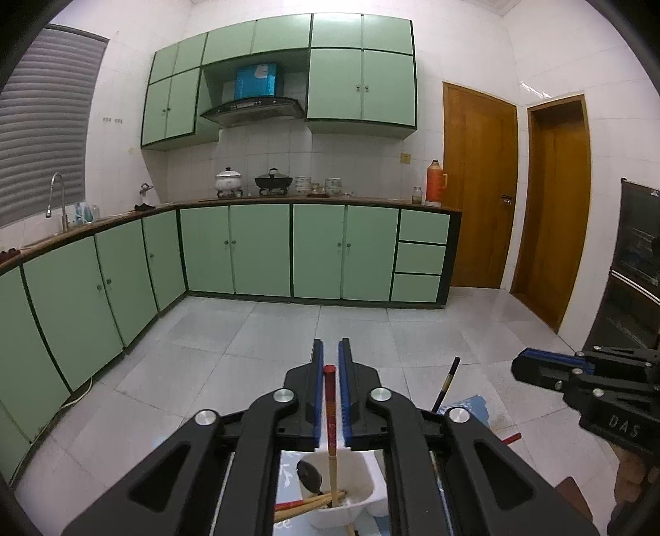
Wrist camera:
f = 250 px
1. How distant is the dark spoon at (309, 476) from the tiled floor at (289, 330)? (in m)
1.40 metres
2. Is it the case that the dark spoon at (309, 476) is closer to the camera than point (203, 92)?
yes
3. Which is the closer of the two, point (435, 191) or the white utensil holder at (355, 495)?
the white utensil holder at (355, 495)
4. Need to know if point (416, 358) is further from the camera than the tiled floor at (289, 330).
no
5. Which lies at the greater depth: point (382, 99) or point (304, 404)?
point (382, 99)
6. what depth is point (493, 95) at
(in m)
1.60 metres
